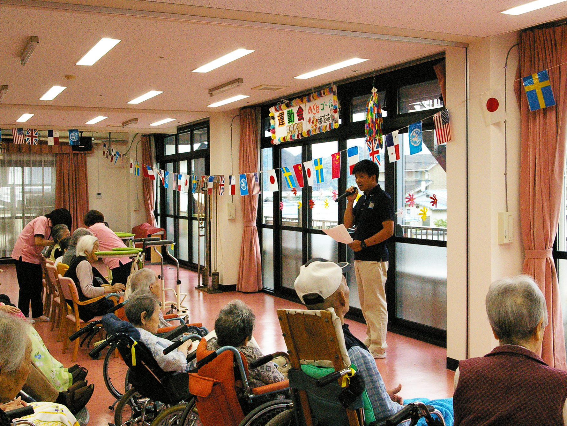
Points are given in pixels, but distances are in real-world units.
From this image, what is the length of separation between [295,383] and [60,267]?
4.02 meters

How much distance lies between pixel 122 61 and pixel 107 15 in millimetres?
1391

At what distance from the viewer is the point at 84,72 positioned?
5390 millimetres

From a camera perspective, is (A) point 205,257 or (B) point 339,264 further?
(A) point 205,257

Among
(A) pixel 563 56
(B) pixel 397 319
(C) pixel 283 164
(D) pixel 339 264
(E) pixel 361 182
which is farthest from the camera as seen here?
(C) pixel 283 164

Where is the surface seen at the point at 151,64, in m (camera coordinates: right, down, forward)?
(-1.22, -1.38, 5.04)

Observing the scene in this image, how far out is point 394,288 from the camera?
5.87 metres

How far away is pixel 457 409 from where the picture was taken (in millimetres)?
1717

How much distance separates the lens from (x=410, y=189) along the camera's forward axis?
5.64 m

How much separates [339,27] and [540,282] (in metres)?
2.39

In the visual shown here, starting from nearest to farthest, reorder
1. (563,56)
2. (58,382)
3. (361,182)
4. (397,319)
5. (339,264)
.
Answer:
(339,264), (58,382), (563,56), (361,182), (397,319)

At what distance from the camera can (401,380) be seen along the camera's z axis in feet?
14.2

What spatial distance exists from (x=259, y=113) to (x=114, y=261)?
3369mm

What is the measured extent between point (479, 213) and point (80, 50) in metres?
3.52

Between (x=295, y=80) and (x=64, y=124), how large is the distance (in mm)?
5619

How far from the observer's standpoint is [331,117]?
6.26 m

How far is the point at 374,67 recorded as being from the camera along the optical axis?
17.2 ft

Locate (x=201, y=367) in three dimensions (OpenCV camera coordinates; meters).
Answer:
(-0.36, 0.67, 2.37)

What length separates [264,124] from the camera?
8.15 meters

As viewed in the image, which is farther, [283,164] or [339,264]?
[283,164]

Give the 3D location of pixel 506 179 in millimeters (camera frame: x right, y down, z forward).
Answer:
(1738, -259, 4177)

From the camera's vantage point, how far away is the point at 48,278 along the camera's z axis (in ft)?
20.0
